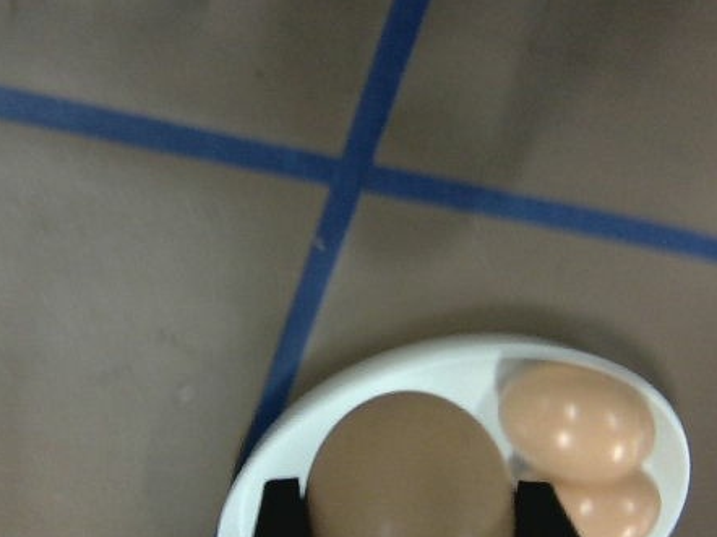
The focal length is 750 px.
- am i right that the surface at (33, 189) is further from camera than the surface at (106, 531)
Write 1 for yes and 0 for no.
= 0
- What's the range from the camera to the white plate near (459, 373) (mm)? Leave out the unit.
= 266
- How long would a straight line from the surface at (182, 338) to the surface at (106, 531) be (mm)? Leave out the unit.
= 97
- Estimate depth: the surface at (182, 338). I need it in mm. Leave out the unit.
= 247
